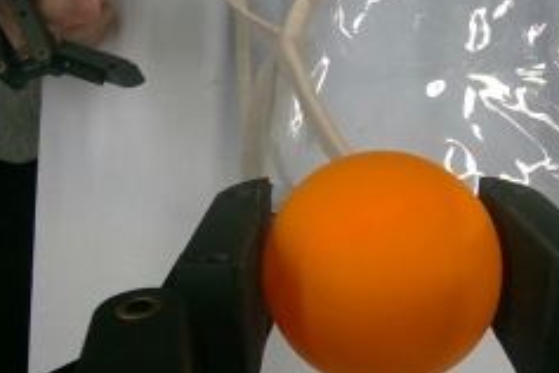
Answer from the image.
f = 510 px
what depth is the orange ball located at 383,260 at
The orange ball located at 383,260 sits about 0.086 m away.
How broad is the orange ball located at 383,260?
I'd say 0.043 m.
